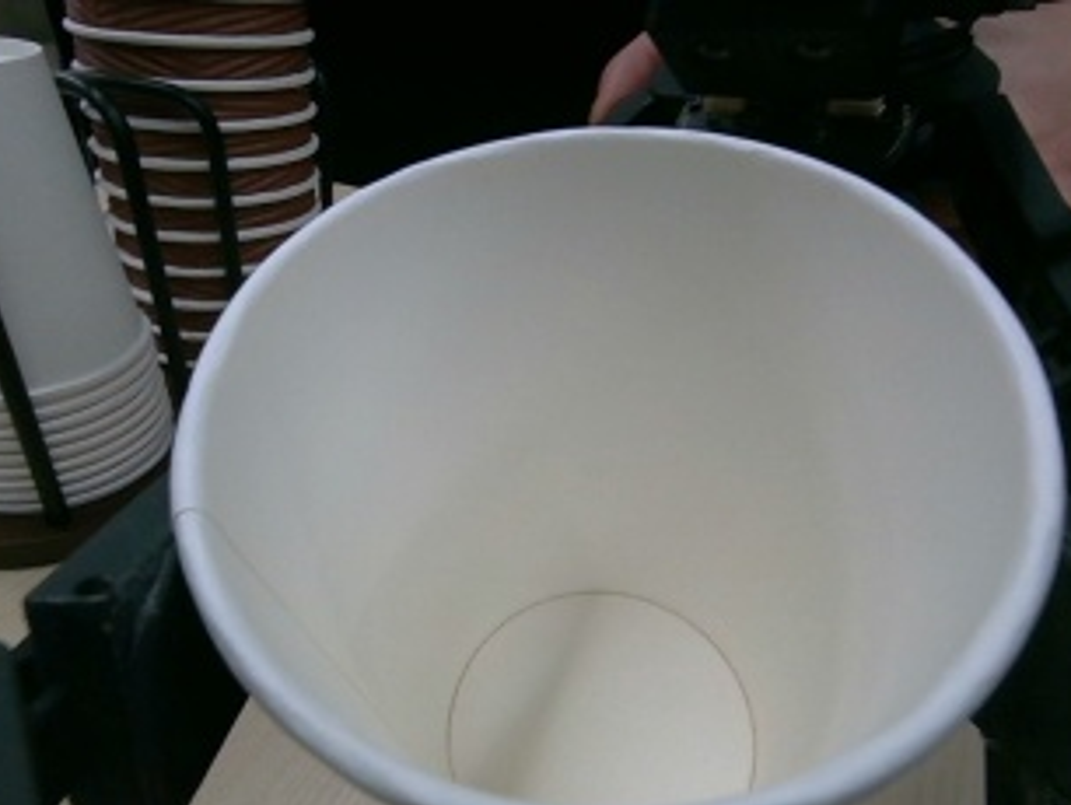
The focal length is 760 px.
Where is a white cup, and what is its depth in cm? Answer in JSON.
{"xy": [617, 463], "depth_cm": 12.8}
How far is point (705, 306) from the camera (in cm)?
10.1
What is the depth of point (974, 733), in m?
0.21
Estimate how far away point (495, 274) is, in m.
0.10
